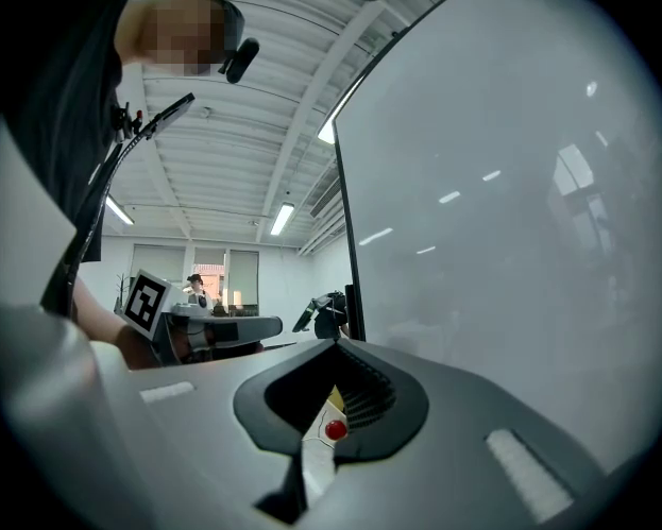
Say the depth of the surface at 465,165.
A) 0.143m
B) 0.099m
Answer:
A
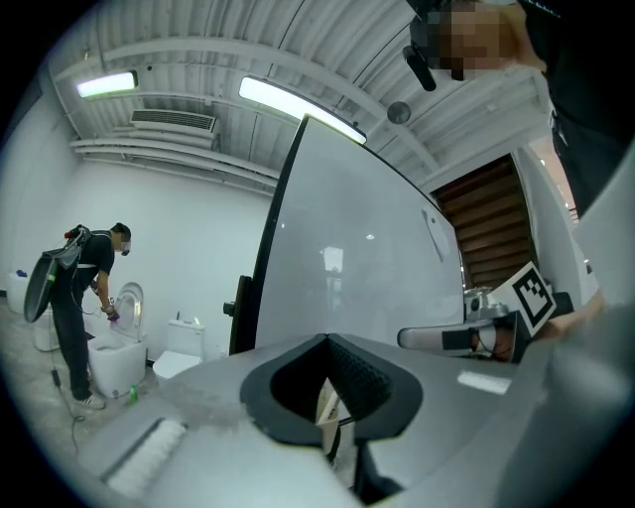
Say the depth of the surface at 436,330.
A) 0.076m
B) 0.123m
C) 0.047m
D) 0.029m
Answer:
B
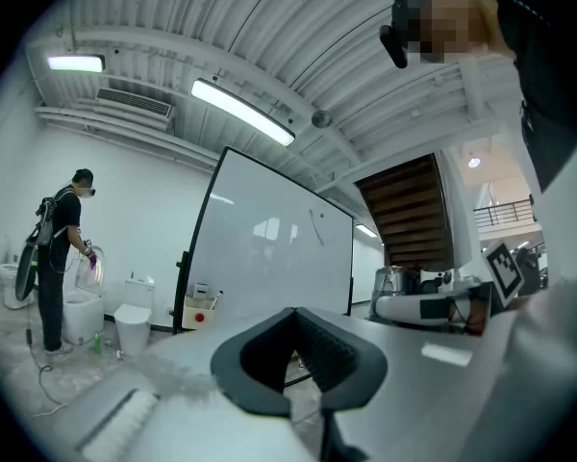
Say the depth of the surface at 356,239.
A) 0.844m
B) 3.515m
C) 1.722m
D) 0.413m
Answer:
B
